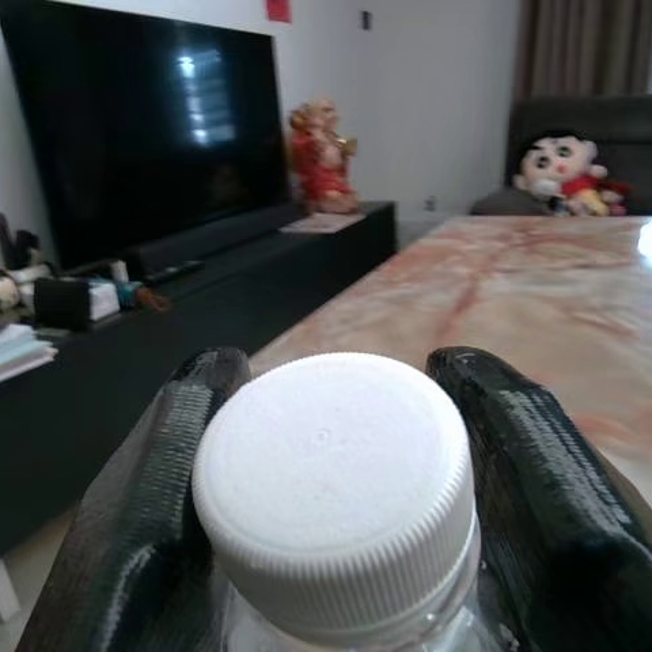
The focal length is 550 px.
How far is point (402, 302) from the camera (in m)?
0.601
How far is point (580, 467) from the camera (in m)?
0.061
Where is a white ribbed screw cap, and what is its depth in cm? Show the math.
Position in the image: (333, 476)
Endpoints: (284, 365), (400, 624)
Size in pixels = sqrt((400 - 284)**2 + (624 - 365)**2) = 284 px
Actual size ~ 3.4 cm
Depth = focal length * actual size / size in pixels = 550 * 3.4 / 284 = 6.6 cm
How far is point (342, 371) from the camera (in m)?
0.074
